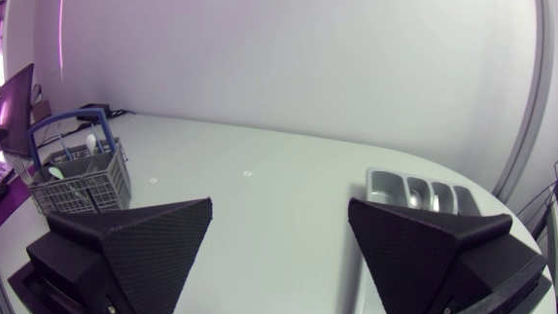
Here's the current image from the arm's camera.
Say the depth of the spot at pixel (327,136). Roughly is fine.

Looks like 73 cm.

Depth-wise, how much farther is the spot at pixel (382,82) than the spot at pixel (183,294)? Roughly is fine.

I'd say 35 cm.

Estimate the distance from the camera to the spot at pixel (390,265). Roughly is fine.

Somewhere near 6 cm.

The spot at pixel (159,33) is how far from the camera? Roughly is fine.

About 68 cm.

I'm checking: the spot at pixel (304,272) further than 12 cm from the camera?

yep

